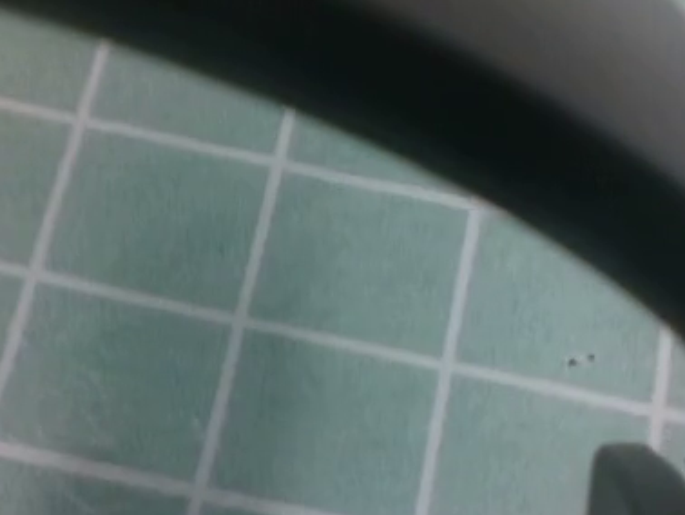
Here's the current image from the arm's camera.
The image puts the spot at [124, 140] at a depth of 30.7 cm.
The scene depth at the spot at [218, 354] is 28.4 cm.
The z-distance from the camera to the spot at [8, 280] is 28.9 cm.
As far as I can tell, the spot at [490, 481] is 27.9 cm from the camera.
The distance from the camera to the spot at [174, 111] is 31.2 cm.
From the lens, the spot at [412, 278] is about 29.8 cm away.
